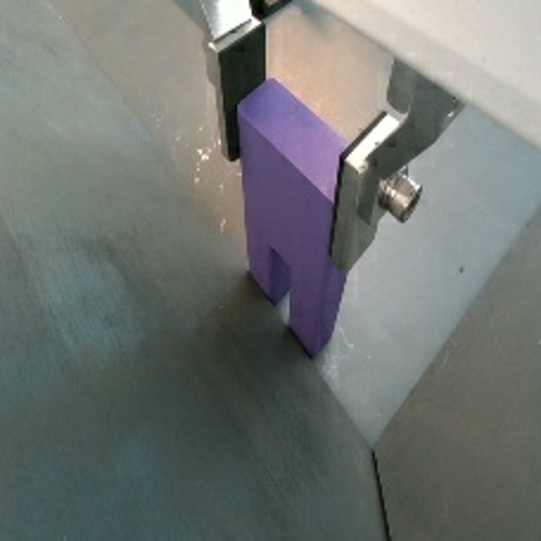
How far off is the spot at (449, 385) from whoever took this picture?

roughly 18.0 centimetres

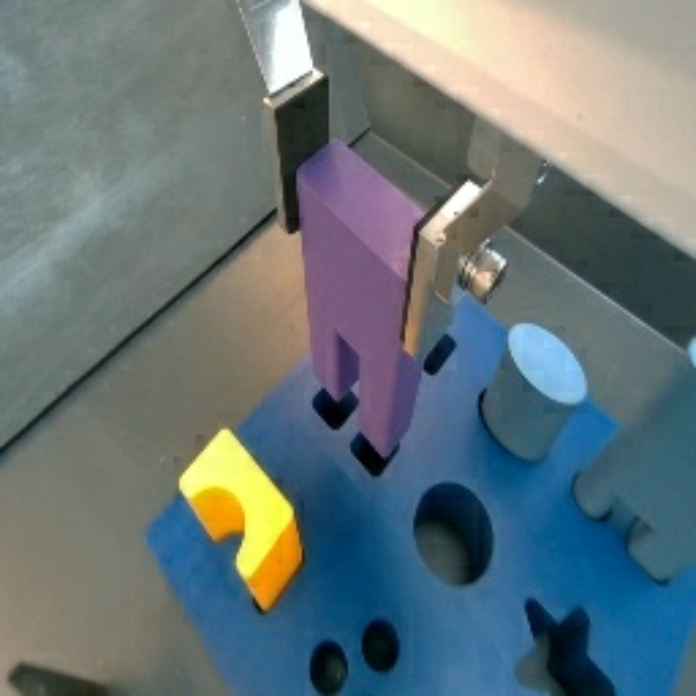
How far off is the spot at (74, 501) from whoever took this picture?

roughly 28.7 centimetres

